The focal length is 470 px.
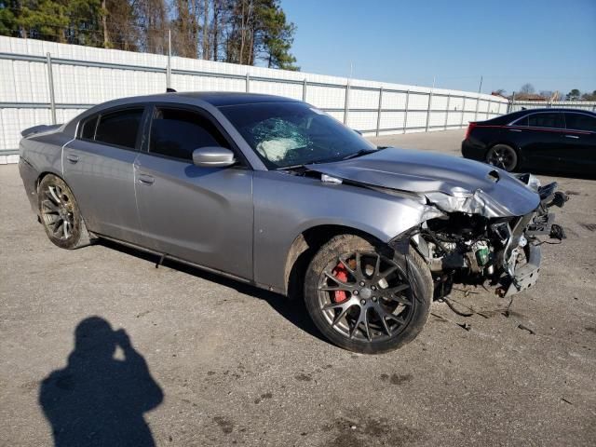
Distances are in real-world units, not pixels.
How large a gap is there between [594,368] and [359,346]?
150cm

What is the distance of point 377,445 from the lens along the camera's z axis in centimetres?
232

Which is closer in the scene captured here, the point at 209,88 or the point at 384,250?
the point at 384,250

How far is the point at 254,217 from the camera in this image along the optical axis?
3336 mm

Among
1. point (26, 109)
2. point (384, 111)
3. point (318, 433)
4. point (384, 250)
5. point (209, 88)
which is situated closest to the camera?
point (318, 433)

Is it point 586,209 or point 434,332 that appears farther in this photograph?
point 586,209

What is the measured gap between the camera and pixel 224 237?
352 centimetres

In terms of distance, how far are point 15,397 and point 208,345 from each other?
113 cm

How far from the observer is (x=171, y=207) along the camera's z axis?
378cm

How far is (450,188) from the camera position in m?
3.06

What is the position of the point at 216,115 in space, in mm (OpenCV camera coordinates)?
(-632, -834, 3680)

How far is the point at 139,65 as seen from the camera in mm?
12578

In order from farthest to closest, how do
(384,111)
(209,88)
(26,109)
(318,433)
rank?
(384,111)
(209,88)
(26,109)
(318,433)

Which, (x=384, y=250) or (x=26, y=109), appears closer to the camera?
(x=384, y=250)

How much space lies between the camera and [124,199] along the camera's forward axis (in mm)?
4137

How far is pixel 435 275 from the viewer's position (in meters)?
3.26

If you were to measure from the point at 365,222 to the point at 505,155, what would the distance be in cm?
882

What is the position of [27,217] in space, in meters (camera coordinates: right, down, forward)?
(-3.63, -0.08, 6.36)

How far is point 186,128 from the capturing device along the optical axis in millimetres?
3879

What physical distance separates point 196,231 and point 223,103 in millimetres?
1071

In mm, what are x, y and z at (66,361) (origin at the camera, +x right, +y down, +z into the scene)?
(-1459, 872, 2992)

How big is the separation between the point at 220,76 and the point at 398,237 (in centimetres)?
1294

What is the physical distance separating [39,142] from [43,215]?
0.77 meters
